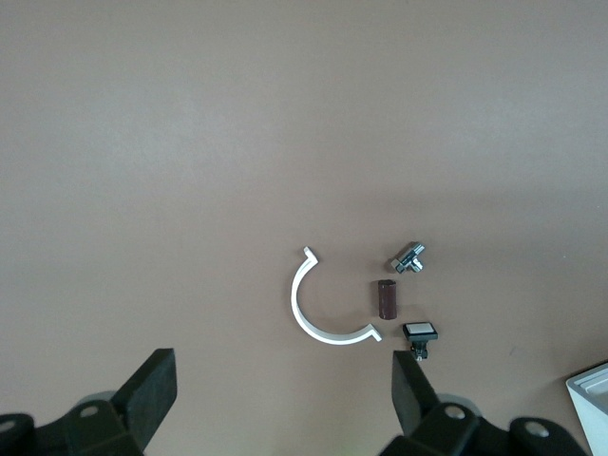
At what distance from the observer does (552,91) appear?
0.570 metres

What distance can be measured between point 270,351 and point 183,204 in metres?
0.289

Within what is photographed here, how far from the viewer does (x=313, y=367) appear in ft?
2.125

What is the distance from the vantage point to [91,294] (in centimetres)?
62.0

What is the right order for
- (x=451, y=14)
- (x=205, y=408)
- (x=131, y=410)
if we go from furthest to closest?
1. (x=205, y=408)
2. (x=451, y=14)
3. (x=131, y=410)

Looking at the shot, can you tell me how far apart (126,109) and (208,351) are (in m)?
0.420

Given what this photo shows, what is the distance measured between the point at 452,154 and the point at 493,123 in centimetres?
7.8

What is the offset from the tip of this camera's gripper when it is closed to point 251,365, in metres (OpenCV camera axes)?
(-0.088, 0.172, 0.482)

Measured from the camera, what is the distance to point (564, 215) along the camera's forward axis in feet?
1.985

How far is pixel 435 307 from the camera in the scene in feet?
2.069

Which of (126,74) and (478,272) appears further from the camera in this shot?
(478,272)

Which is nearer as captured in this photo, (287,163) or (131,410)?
(131,410)

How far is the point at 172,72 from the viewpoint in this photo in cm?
55.7

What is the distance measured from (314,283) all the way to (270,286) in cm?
7.5

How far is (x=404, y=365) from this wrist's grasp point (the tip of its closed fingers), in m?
0.055

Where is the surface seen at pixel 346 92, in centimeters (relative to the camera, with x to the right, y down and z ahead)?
(6.1, -21.5, 56.6)

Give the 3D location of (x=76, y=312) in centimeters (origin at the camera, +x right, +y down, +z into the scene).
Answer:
(-39.5, 13.7, 62.5)

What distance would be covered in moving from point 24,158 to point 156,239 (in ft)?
0.785

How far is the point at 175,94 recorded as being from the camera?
1.847 feet

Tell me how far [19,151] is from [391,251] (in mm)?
616

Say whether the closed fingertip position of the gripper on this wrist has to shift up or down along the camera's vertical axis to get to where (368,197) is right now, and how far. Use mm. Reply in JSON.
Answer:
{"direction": "up", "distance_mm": 119}

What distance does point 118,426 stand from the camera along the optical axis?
98mm

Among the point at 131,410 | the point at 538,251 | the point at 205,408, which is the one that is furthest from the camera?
the point at 205,408

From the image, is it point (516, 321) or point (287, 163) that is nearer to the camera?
point (287, 163)

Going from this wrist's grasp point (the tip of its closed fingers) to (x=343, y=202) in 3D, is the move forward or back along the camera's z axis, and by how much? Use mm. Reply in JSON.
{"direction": "forward", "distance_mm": 433}

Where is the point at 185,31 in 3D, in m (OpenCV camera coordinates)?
(-0.182, -0.300, 0.547)

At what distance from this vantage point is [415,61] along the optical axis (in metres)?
0.559
